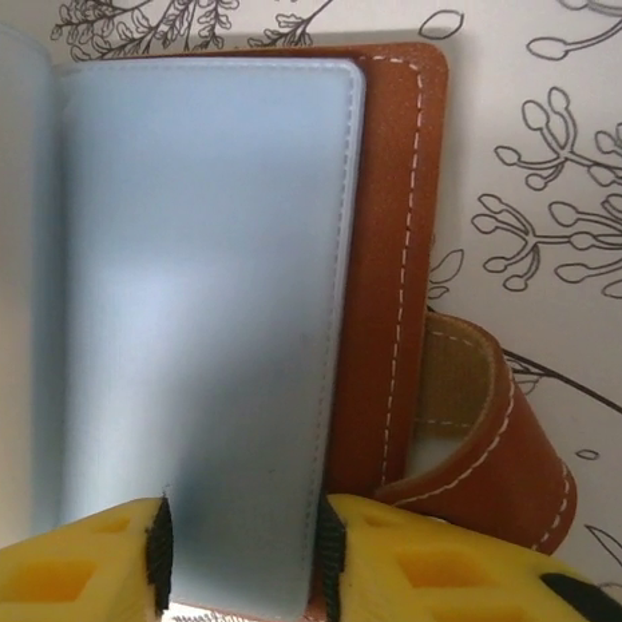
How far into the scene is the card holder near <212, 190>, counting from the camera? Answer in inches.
approx. 3.4 inches
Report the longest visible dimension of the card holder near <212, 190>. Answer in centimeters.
approx. 9.7 centimeters
